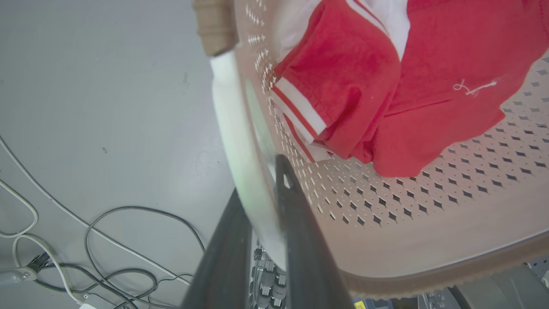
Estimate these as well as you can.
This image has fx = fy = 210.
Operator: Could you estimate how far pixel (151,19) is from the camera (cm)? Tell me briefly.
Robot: The camera is separated from pixel (151,19) by 37.1 cm.
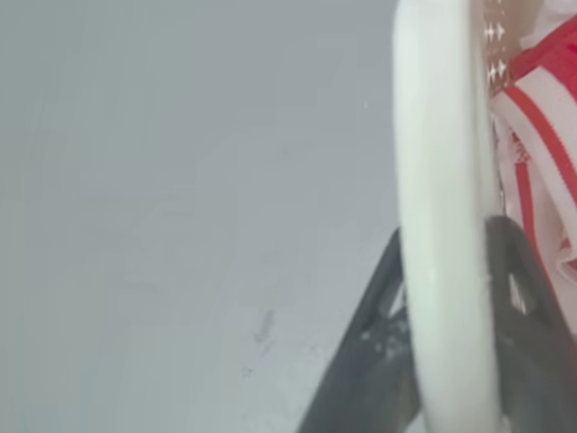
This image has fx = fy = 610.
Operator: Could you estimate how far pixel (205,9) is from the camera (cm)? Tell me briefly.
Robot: The camera is separated from pixel (205,9) by 42.9 cm.
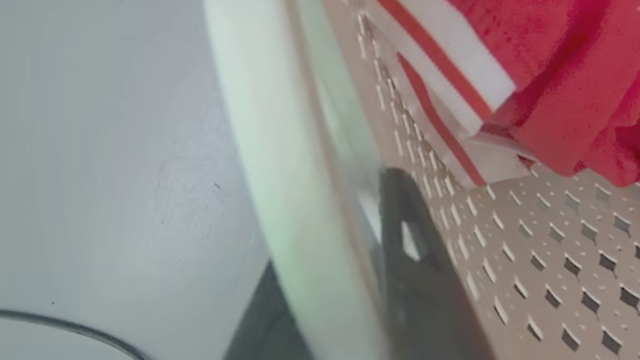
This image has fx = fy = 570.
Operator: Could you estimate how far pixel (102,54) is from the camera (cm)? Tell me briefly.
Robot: The camera is separated from pixel (102,54) by 44.1 cm.
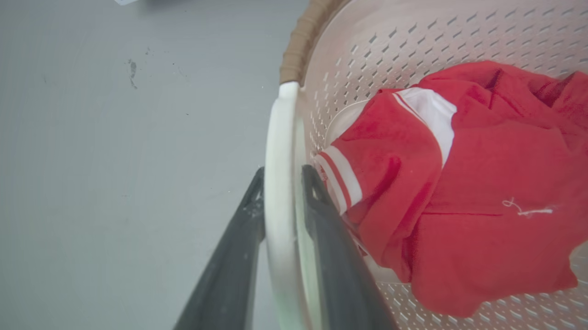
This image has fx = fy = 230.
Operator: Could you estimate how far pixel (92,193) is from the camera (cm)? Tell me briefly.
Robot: The camera is separated from pixel (92,193) by 30.0 cm.
